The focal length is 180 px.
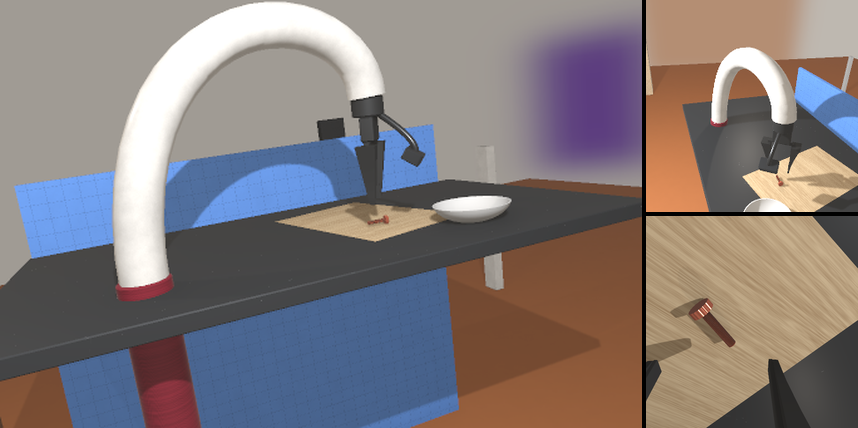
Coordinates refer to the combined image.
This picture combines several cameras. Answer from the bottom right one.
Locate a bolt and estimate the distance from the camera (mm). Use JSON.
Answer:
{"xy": [702, 311], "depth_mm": 131}

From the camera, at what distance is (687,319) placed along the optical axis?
15.6cm

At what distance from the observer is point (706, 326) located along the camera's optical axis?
0.527 feet

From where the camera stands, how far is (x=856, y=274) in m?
0.136

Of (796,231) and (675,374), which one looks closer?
(796,231)

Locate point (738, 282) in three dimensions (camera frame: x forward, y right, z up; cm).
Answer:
(13.8, -1.0, 3.0)

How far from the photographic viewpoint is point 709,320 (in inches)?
5.58

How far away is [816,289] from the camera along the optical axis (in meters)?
0.142

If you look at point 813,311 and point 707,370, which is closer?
point 813,311

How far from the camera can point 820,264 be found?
0.131 m

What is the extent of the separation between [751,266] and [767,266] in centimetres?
1.2

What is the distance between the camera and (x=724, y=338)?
0.152 meters

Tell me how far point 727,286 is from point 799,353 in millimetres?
96

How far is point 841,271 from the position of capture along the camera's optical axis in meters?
0.134

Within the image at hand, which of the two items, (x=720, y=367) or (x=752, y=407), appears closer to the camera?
(x=720, y=367)

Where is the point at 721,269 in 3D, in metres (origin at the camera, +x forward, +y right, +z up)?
(0.133, -0.022, 0.039)

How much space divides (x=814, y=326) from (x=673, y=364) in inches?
5.73

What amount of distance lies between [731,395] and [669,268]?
0.157 m
